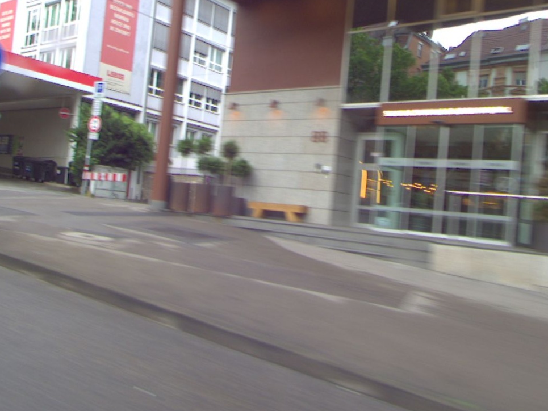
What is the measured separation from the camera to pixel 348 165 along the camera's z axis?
15.6 m

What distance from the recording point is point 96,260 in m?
7.15

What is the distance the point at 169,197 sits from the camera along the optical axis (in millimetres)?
14674

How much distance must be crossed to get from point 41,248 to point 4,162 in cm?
3488

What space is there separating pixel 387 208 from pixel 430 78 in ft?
10.2

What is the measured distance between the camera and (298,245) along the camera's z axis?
11468 millimetres

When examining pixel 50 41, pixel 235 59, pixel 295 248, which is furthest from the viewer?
pixel 50 41

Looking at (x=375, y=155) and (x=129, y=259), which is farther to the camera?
(x=375, y=155)

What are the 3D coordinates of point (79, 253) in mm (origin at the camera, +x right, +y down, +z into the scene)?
(-2690, 640, 7559)

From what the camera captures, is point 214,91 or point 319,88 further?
point 214,91

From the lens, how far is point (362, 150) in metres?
15.9

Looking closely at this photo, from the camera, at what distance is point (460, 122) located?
12.7m

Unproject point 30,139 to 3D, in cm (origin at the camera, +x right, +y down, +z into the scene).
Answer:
(-1643, -428, 3651)

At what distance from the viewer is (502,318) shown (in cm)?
736

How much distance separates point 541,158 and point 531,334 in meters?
7.52

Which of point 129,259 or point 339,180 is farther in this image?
point 339,180

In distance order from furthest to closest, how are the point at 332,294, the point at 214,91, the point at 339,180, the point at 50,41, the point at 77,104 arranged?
the point at 214,91 → the point at 50,41 → the point at 77,104 → the point at 339,180 → the point at 332,294

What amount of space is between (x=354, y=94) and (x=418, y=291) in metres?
52.2

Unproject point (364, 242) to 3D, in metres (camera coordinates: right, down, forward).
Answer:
(1.80, 0.71, 11.52)

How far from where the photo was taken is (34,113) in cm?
3643

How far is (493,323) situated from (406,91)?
52.1 metres

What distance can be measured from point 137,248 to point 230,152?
545 cm

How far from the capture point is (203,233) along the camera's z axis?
1134 cm
